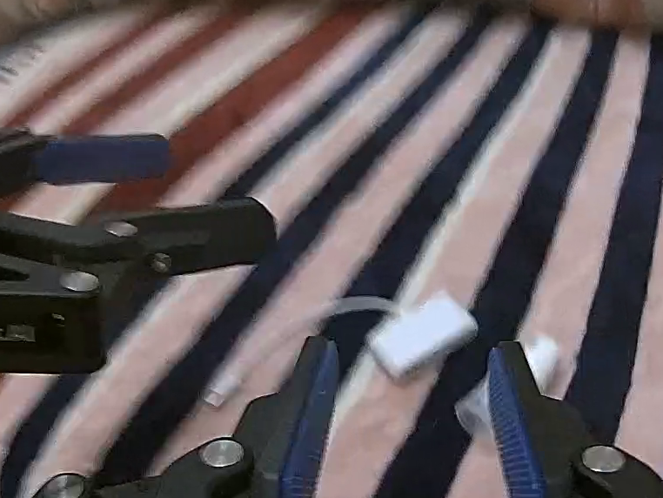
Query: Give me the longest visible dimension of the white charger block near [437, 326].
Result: Estimated 0.054 meters.
